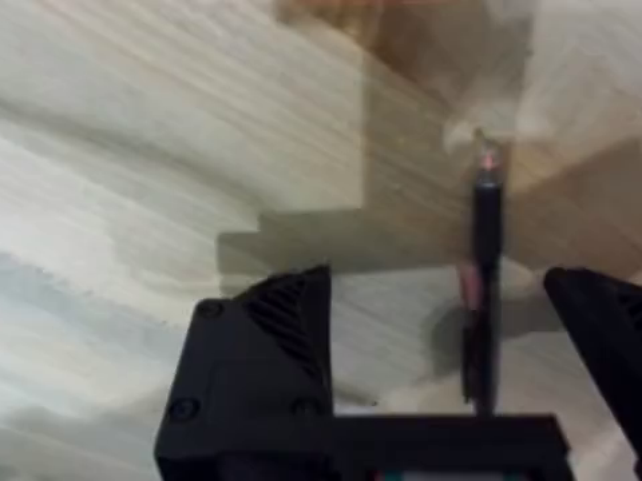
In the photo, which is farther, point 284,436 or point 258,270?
point 258,270

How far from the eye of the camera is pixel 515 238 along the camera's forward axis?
20.6cm

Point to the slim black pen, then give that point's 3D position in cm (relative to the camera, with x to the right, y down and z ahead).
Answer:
[484, 294], at (7.2, 2.4, 21.4)

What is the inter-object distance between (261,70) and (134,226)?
7.7 centimetres

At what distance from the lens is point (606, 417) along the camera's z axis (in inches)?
10.44

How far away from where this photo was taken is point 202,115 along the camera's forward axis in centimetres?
17.1

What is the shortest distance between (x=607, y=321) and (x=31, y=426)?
0.829ft

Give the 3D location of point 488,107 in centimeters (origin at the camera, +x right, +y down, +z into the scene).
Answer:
(6.2, -4.9, 17.9)

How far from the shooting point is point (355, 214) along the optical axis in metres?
0.194

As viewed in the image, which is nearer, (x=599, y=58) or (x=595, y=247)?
(x=599, y=58)

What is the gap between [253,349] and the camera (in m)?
0.123

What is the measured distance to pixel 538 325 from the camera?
0.753 feet

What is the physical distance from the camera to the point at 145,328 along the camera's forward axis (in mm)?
211

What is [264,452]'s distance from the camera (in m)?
0.093

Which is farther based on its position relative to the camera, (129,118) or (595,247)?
(595,247)

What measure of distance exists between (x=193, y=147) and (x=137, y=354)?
0.100 meters

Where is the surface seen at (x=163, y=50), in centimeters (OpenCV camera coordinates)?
(-5.1, -6.2, 16.0)

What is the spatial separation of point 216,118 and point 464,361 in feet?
0.518
